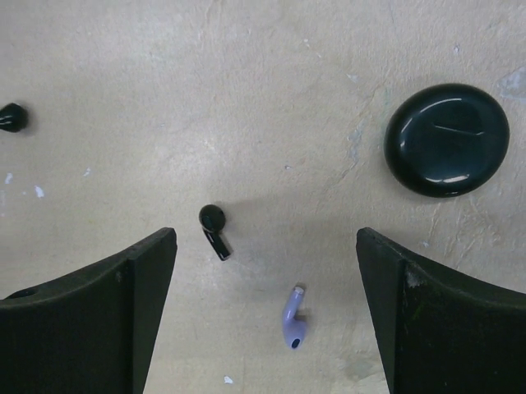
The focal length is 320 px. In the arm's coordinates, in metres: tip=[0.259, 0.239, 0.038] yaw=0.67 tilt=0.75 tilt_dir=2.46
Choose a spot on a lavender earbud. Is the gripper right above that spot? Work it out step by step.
Lavender earbud: pixel (294, 328)
Going straight down, the gripper lands at: (275, 223)
Error right in the image ≈ 0.011 m
Error up in the image ≈ -0.062 m
Image right, in the arm's axes = (cos(yaw), sin(yaw)) = (cos(0.67), sin(0.67)) = (0.784, 0.621)
Image up, in the arm's axes = (-sin(yaw), cos(yaw)) = (-0.621, 0.784)
Move = error right × image right + error up × image up = 0.011 × (0.784, 0.621) + (-0.062) × (-0.621, 0.784) = (0.047, -0.042) m
Goal = tip + move = (0.259, 0.239) + (0.047, -0.042) = (0.306, 0.197) m
Distance to move = √(0.047² + (-0.042)²) = 0.063 m
Lined up (within 0.02 m)? 0.063 ≥ 0.02, so no
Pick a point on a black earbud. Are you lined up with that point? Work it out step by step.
Black earbud: pixel (212, 219)
Going straight down, the gripper lands at: (275, 223)
Error right in the image ≈ -0.030 m
Error up in the image ≈ 0.004 m
Image right, in the arm's axes = (cos(yaw), sin(yaw)) = (cos(0.67), sin(0.67)) = (0.784, 0.621)
Image up, in the arm's axes = (-sin(yaw), cos(yaw)) = (-0.621, 0.784)
Move = error right × image right + error up × image up = -0.030 × (0.784, 0.621) + 0.004 × (-0.621, 0.784) = (-0.026, -0.015) m
Goal = tip + move = (0.259, 0.239) + (-0.026, -0.015) = (0.233, 0.224) m
Distance to move = √((-0.026)² + (-0.015)²) = 0.030 m
Lined up (within 0.02 m)? 0.030 ≥ 0.02, so no
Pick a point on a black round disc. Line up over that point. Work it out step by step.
Black round disc: pixel (448, 135)
Going straight down, the gripper lands at: (275, 223)
Error right in the image ≈ 0.076 m
Error up in the image ≈ 0.044 m
Image right, in the arm's axes = (cos(yaw), sin(yaw)) = (cos(0.67), sin(0.67)) = (0.784, 0.621)
Image up, in the arm's axes = (-sin(yaw), cos(yaw)) = (-0.621, 0.784)
Move = error right × image right + error up × image up = 0.076 × (0.784, 0.621) + 0.044 × (-0.621, 0.784) = (0.032, 0.082) m
Goal = tip + move = (0.259, 0.239) + (0.032, 0.082) = (0.291, 0.321) m
Distance to move = √(0.032² + 0.082²) = 0.088 m
Lined up before moving (within 0.02 m)? 0.088 ≥ 0.02, so no
